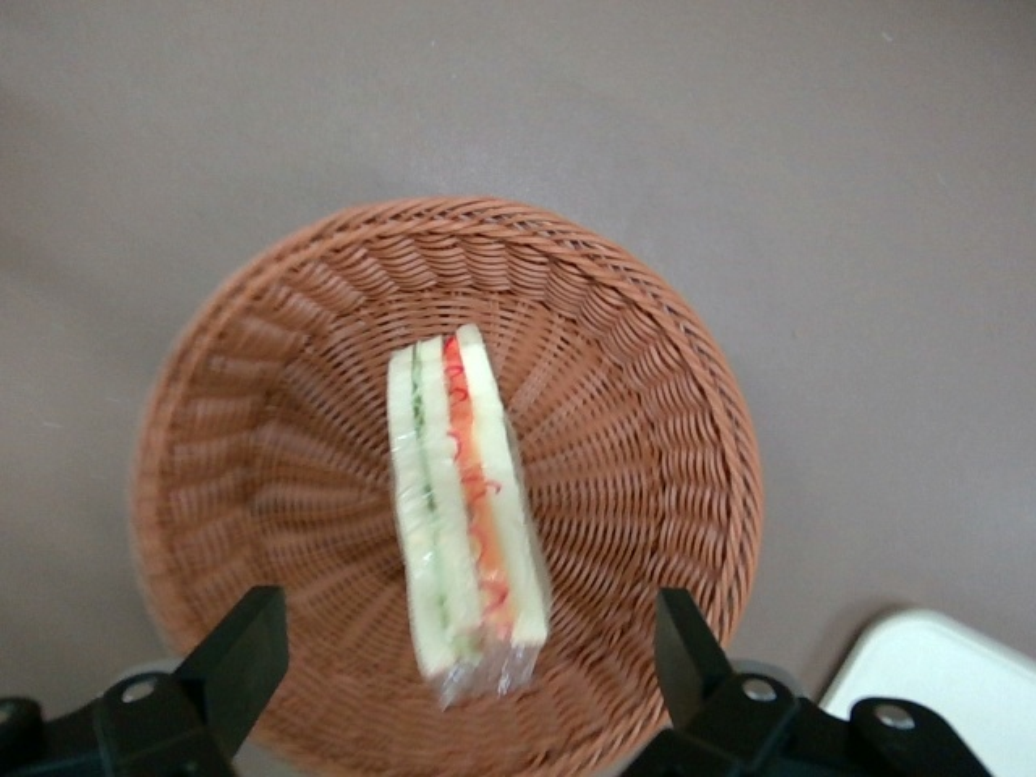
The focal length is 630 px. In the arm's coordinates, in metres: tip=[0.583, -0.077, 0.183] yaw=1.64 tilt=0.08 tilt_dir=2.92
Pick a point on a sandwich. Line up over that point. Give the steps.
Sandwich: at (462, 518)
Going straight down, the gripper lands at: (485, 513)
Gap right in the image ≈ -0.009 m
Gap up in the image ≈ -0.001 m
Image right, in the arm's axes = (cos(yaw), sin(yaw)) = (cos(1.64), sin(1.64)) = (-0.069, 0.998)
Image up, in the arm's axes = (-sin(yaw), cos(yaw)) = (-0.998, -0.069)
Move = gap right · image right + gap up · image up = -0.009 · (-0.069, 0.998) + (-0.001) · (-0.998, -0.069) = (0.002, -0.009) m
New position = tip + move = (0.583, -0.077) + (0.002, -0.009) = (0.585, -0.086) m
Distance to move = √(0.002² + (-0.009)²) = 0.009 m
Lined up before moving (within 0.02 m)? 0.009 < 0.02, so yes
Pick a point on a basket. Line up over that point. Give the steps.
Basket: at (648, 373)
Going straight down, the gripper lands at: (485, 513)
Gap right in the image ≈ 0.080 m
Gap up in the image ≈ 0.050 m
Image right, in the arm's axes = (cos(yaw), sin(yaw)) = (cos(1.64), sin(1.64)) = (-0.069, 0.998)
Image up, in the arm's axes = (-sin(yaw), cos(yaw)) = (-0.998, -0.069)
Move = gap right · image right + gap up · image up = 0.080 · (-0.069, 0.998) + 0.050 · (-0.998, -0.069) = (-0.055, 0.076) m
New position = tip + move = (0.583, -0.077) + (-0.055, 0.076) = (0.528, -0.001) m
Distance to move = √((-0.055)² + 0.076²) = 0.094 m
Lined up before moving (within 0.02 m)? 0.094 ≥ 0.02, so no
